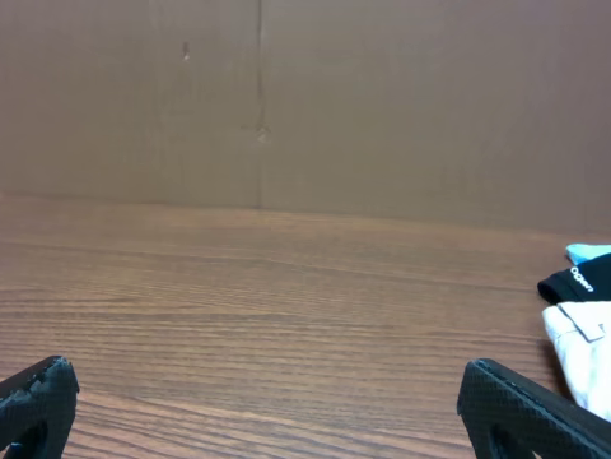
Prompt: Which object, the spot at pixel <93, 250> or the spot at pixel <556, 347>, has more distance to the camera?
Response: It would be the spot at pixel <93, 250>.

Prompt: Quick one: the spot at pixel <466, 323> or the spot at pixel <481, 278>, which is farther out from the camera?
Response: The spot at pixel <481, 278>, by depth.

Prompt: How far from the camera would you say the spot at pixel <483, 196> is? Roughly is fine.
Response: Approximately 61 cm.

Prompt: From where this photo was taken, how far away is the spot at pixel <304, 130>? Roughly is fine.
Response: It's 58 cm away.

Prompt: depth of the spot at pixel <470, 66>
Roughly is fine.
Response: Estimated at 54 cm.

